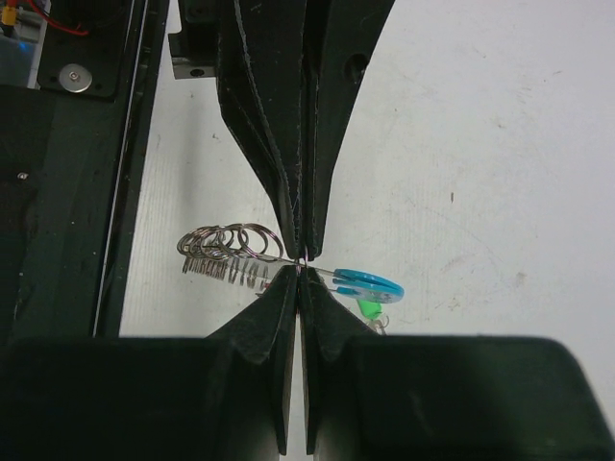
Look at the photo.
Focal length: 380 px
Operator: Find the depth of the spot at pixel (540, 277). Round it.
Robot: Close to 46 centimeters.
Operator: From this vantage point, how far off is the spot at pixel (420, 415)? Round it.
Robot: 3 centimeters, roughly.
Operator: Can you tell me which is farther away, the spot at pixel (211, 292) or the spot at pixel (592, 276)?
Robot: The spot at pixel (592, 276) is the farther one.
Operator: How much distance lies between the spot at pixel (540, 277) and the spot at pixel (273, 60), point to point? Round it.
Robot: Roughly 47 centimeters in a straight line.
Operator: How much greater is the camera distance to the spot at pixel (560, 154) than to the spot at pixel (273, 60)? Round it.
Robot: Approximately 38 centimeters.
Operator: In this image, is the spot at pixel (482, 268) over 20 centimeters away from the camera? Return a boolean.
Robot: True
